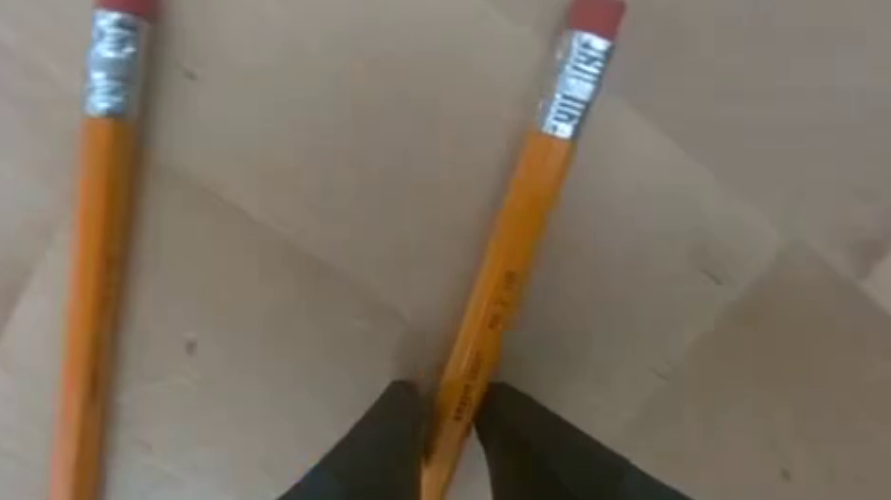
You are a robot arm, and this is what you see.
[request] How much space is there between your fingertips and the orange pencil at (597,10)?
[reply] 6.6 cm
